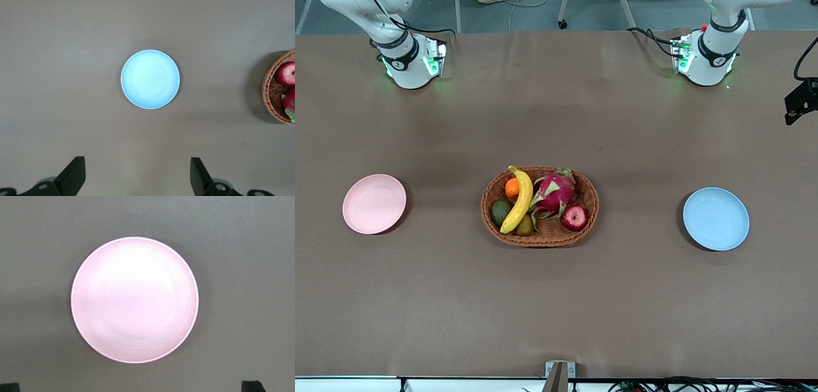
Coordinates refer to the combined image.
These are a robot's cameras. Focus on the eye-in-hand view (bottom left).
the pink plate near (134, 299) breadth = 7.7 inches
